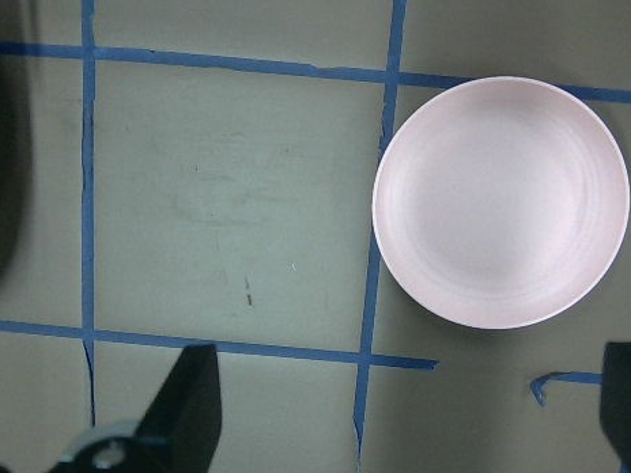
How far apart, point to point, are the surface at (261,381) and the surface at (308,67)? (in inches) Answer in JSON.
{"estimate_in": 10.6}
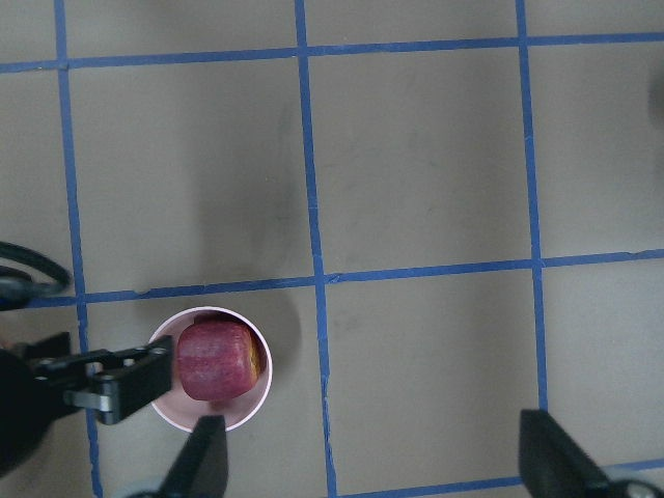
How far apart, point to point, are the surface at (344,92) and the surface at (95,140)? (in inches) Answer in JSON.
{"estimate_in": 10.1}
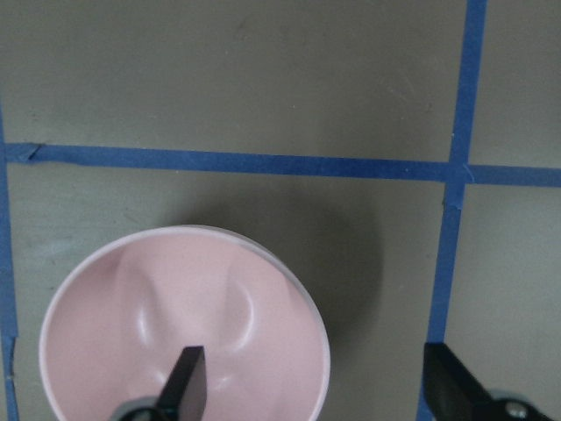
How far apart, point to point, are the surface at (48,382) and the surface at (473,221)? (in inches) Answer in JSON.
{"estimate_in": 8.4}
